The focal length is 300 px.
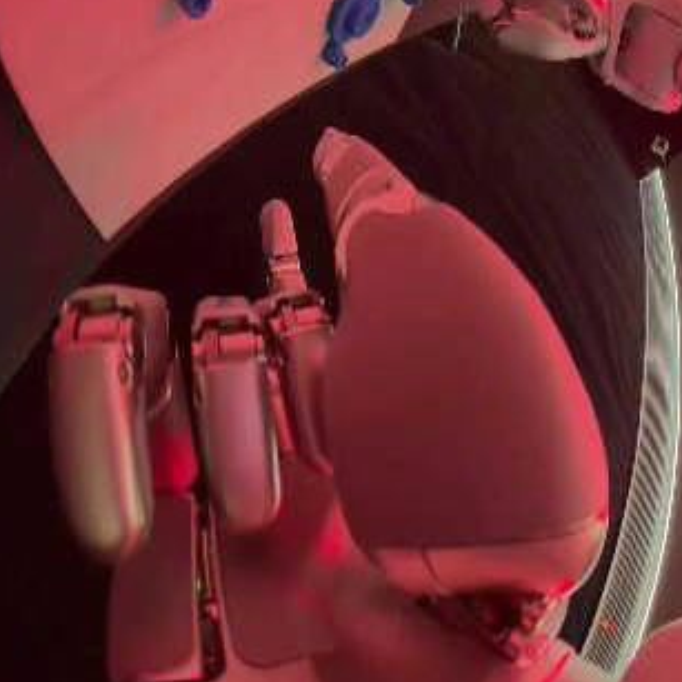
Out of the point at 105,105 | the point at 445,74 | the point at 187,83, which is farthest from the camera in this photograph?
the point at 445,74

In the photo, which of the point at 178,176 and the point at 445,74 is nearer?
the point at 178,176

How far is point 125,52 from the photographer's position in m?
0.09

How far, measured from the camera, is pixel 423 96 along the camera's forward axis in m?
0.80

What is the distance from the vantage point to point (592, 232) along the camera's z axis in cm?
107.3

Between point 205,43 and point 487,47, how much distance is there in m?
1.46

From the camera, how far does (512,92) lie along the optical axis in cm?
98.8

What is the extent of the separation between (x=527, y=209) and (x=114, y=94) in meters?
1.19

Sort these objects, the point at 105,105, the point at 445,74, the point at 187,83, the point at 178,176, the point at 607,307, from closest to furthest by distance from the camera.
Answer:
the point at 105,105
the point at 187,83
the point at 178,176
the point at 445,74
the point at 607,307

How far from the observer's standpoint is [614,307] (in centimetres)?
107.4

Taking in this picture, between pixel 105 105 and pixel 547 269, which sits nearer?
pixel 105 105

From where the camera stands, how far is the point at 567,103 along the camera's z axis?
117.7 cm

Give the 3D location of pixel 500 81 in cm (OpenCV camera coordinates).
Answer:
(69.8, -88.0, 96.9)

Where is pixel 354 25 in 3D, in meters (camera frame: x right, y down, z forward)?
(0.008, -0.213, 0.196)

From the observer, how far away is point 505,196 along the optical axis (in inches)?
35.16

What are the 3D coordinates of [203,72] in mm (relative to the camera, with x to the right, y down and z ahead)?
(-87, -125, 139)

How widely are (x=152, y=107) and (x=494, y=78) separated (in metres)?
1.37

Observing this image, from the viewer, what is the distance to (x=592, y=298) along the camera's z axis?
101.8cm

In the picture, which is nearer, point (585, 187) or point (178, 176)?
point (178, 176)

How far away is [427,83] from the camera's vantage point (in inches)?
32.22

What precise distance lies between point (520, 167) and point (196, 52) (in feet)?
3.93

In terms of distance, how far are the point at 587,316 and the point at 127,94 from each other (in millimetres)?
1445

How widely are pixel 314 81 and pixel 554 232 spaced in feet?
3.74
